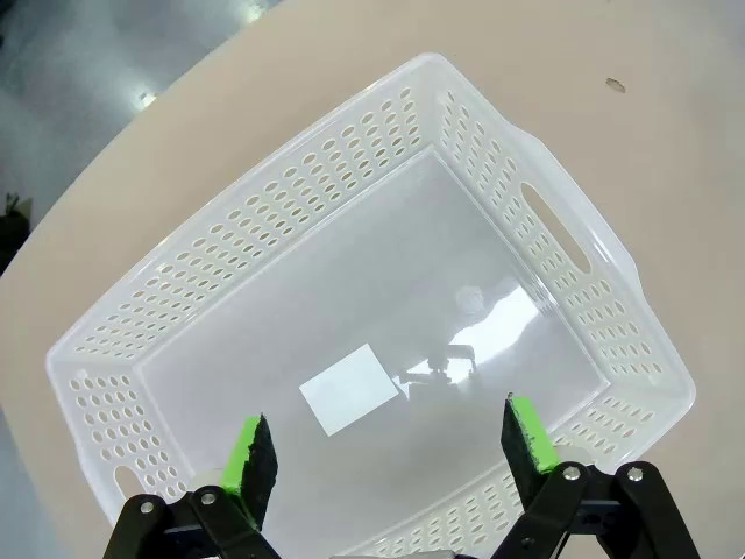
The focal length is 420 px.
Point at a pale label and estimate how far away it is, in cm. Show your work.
Position in the image: (348, 389)
Edges: (313, 412), (383, 368)
Size in pixels = sqrt((383 - 313)^2 + (412 - 368)^2) = 83 px
Physical size ≈ 5.0 cm
Depth = focal length * physical size / size in pixels = 420 * 5.0 / 83 = 25.3 cm
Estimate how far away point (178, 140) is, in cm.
28.4
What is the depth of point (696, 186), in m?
0.23
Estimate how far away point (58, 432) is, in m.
0.27
